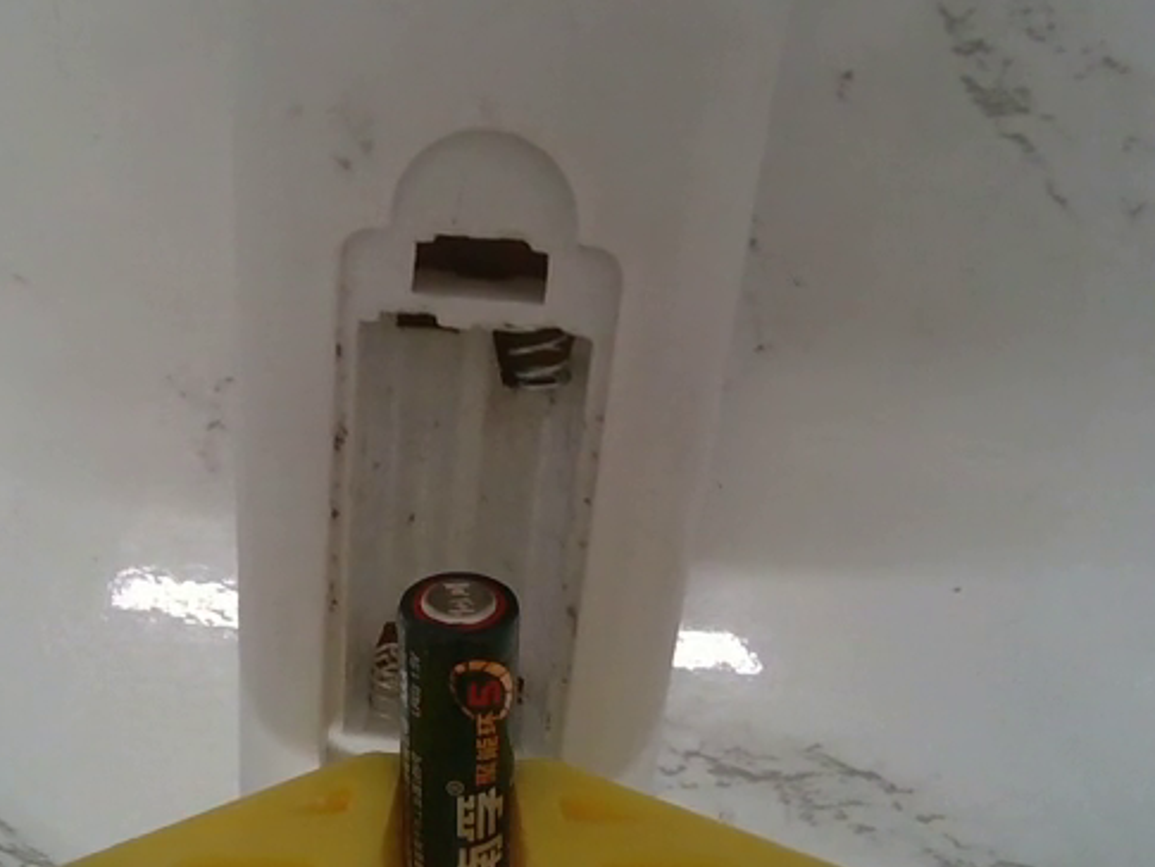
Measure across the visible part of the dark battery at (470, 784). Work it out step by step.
Physical size: about 1.0 cm
Edge pixels: (398, 784), (513, 784)
Size in the image = 513 - 398 = 115 px
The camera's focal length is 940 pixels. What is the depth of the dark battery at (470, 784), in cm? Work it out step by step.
Distance from the camera = focal length * physical size / size in the image = 940 * 1.0 / 115 = 8.2 cm
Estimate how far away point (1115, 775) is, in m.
0.12
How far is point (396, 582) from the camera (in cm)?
10.2
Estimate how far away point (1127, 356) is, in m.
0.10
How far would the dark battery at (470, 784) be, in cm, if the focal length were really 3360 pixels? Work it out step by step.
Distance from the camera = focal length * physical size / size in the image = 3360 * 1.0 / 115 = 29.2 cm
